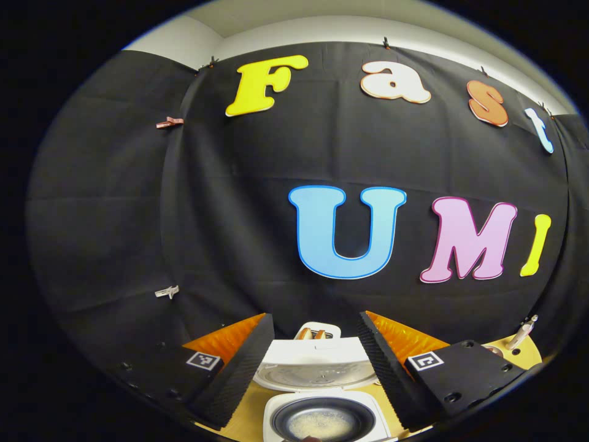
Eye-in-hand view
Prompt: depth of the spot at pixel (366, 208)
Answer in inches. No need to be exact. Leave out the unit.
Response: 21

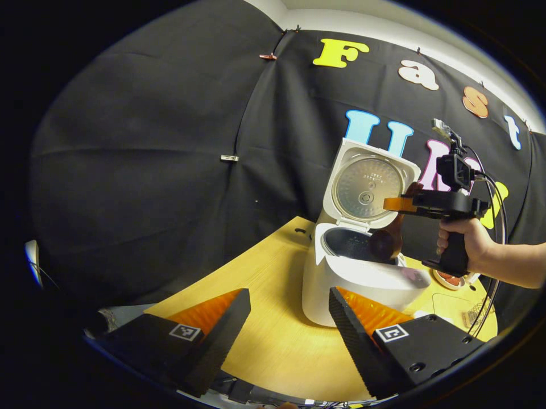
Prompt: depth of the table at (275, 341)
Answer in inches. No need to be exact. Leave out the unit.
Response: 10

